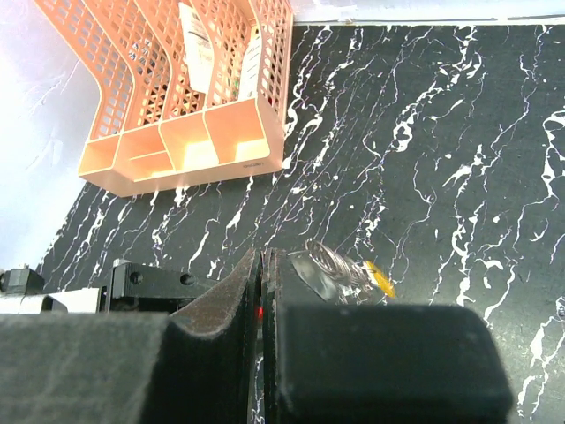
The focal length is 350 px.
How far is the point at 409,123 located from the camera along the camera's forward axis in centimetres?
44.1

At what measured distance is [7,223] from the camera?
0.62m

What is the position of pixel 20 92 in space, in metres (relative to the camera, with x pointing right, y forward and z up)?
(-0.451, 0.590, 0.211)

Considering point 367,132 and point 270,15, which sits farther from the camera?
point 270,15

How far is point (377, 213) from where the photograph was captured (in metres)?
0.41

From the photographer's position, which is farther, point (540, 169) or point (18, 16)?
point (18, 16)

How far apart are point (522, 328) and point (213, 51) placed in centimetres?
51.8

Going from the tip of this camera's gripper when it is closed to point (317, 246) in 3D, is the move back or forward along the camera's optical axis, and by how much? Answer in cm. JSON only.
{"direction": "forward", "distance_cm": 27.9}

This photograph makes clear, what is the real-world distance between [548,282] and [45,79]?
79.3cm

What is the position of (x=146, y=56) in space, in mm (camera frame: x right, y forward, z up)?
(-240, 608, 279)

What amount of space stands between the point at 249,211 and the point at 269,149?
9.2 cm

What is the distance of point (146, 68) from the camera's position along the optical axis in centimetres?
60.4

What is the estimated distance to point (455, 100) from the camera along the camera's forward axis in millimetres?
425

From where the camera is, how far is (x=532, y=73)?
1.304ft

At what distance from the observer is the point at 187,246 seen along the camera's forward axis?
519 millimetres

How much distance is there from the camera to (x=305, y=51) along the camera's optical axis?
56.6cm

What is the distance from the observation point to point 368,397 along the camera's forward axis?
0.03 metres

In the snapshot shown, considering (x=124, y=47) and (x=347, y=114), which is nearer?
(x=347, y=114)

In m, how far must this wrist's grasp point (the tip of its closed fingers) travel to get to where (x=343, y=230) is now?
0.29

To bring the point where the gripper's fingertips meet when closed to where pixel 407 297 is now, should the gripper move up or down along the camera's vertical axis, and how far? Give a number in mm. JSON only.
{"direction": "down", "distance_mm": 70}

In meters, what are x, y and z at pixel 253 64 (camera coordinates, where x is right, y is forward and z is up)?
(-0.047, 0.553, 0.240)

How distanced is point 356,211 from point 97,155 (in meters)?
0.44

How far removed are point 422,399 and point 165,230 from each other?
0.56 meters

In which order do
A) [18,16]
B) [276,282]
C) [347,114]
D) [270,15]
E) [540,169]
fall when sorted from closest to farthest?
[276,282]
[540,169]
[347,114]
[270,15]
[18,16]

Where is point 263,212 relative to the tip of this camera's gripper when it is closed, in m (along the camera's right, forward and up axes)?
(-0.019, 0.335, 0.021)

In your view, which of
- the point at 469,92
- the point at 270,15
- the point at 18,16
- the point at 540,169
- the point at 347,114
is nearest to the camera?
the point at 540,169

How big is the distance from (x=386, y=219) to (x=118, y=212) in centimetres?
46.2
